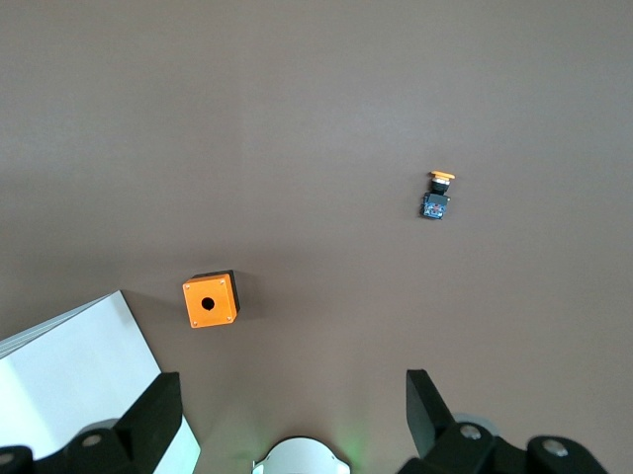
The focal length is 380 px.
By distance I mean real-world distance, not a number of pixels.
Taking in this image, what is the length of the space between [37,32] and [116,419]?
2.048ft

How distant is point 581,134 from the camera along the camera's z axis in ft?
2.110

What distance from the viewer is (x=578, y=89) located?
24.84 inches

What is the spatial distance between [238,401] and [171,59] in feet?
2.038

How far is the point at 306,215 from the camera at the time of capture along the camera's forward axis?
66.8 centimetres

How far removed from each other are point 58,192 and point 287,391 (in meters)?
0.545

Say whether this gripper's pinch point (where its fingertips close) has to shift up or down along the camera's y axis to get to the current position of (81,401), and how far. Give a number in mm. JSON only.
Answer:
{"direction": "down", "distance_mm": 154}

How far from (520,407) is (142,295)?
740 mm

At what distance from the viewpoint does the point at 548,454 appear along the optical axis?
9.3 centimetres

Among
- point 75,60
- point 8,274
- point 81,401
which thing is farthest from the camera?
point 8,274

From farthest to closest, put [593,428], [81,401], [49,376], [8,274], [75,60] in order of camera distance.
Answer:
[593,428] → [8,274] → [75,60] → [81,401] → [49,376]

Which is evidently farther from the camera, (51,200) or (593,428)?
(593,428)

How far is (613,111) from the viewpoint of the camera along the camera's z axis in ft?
2.088

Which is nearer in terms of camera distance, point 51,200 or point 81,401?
point 81,401

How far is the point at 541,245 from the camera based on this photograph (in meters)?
0.675

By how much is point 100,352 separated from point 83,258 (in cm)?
19.8

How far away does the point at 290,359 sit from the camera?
2.335ft

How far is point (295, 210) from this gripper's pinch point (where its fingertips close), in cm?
51.5

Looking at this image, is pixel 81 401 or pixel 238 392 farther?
pixel 238 392

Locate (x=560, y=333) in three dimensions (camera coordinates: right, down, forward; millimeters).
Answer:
(447, 176, 702)

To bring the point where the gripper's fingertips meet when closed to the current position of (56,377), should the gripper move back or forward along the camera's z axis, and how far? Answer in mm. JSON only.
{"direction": "forward", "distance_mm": 309}

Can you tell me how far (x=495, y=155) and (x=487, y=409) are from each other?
477 mm

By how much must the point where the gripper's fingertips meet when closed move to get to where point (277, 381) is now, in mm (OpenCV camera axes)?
(-67, 210, 556)

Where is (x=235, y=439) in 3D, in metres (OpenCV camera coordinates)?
(-0.161, 0.393, 0.740)

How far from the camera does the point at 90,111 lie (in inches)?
25.18

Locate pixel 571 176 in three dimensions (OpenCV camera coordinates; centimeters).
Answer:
(43.6, -10.8, 65.5)

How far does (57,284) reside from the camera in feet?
2.256
